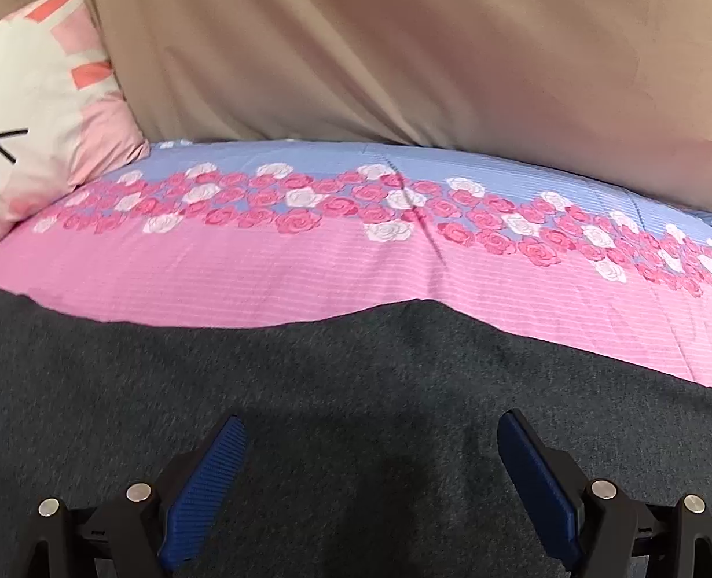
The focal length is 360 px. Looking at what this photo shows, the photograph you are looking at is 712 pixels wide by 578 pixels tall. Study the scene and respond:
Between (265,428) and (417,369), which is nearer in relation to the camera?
(265,428)

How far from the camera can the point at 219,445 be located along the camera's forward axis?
3.47 inches

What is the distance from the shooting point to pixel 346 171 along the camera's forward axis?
0.35 metres

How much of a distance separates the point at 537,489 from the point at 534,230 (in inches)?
10.09

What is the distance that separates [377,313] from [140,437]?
127 mm

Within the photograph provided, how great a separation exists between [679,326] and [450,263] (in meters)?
0.20

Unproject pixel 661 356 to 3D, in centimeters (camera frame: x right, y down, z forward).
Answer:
(21.1, 4.1, 17.8)

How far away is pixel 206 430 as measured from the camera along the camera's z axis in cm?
13.0

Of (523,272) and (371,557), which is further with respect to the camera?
(523,272)

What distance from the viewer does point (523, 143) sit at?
35.8 cm

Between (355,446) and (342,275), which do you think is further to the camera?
(342,275)

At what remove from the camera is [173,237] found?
0.847ft

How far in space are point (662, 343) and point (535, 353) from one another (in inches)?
5.36

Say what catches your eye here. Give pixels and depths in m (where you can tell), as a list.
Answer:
- beige drape (429, 50): 0.290 m
- pink rose-print bedsheet (313, 275): 0.223 m
- pants (371, 397): 0.145 m
- cartoon pillow (6, 125)

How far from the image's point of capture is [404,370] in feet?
0.50

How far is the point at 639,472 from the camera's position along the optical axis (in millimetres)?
114

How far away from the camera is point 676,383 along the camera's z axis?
0.471 ft

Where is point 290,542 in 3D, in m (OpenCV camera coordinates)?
(-0.024, 0.088, 0.101)
